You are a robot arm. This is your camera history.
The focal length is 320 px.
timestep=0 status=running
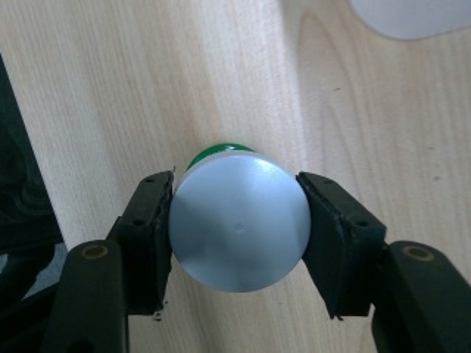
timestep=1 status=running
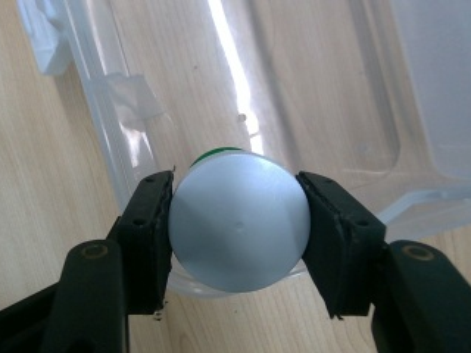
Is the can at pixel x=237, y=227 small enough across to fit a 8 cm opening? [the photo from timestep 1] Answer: Yes
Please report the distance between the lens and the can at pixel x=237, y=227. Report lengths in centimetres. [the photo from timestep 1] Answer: 8.4 cm
